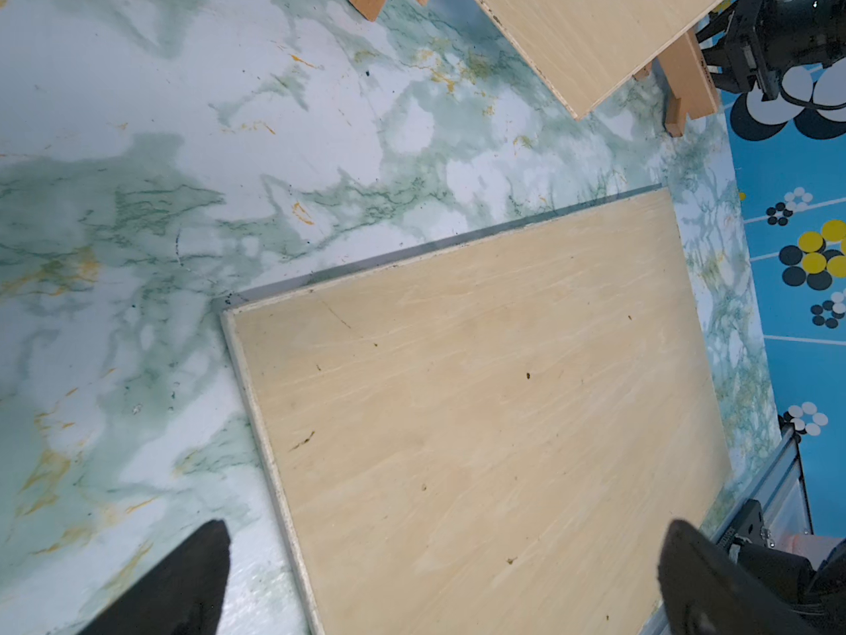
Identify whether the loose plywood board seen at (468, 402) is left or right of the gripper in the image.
Right, I think.

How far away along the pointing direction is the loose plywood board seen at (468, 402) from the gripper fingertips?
Approx. 141 millimetres.

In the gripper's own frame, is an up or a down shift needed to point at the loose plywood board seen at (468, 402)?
Shift down.

